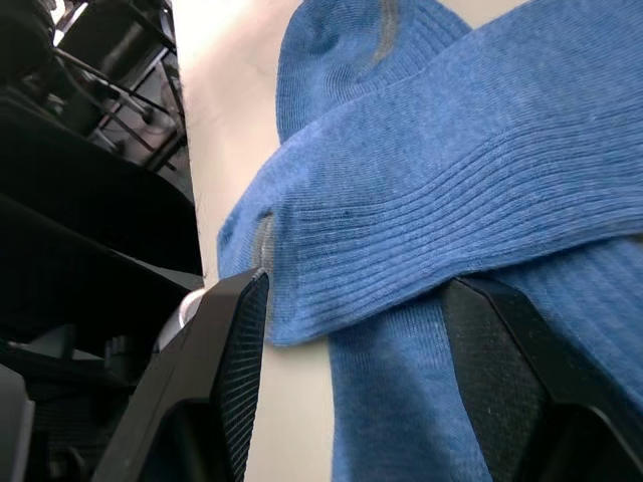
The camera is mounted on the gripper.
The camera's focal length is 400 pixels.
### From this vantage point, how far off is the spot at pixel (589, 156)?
Estimated at 8.7 cm.

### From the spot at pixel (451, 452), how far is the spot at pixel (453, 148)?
About 7.5 cm apart.

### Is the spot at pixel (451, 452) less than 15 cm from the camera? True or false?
true

